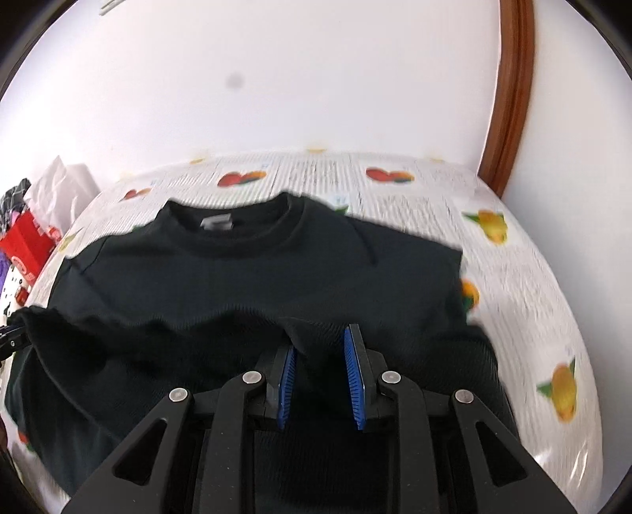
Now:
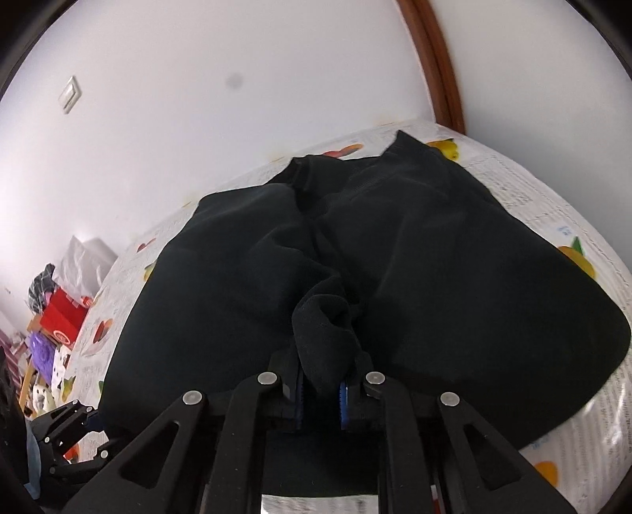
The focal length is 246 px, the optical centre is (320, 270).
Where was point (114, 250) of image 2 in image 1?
[98, 184]
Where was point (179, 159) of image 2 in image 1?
[207, 109]
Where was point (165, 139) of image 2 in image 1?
[199, 81]
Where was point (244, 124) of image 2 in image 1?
[295, 99]
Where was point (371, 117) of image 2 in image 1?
[424, 146]
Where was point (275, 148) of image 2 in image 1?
[317, 137]
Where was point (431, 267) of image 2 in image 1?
[495, 379]
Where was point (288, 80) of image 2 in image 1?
[363, 74]
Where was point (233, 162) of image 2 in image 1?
[266, 135]
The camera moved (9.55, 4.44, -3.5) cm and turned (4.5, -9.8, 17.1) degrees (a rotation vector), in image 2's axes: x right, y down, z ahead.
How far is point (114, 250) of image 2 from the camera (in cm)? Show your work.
In image 1: (98, 184)
Lens distortion: too large to triangulate
Estimated depth ≈ 59.8 cm
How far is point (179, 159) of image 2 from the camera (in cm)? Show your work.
In image 1: (207, 109)
Lens distortion: too large to triangulate
Estimated depth ≈ 46.0 cm
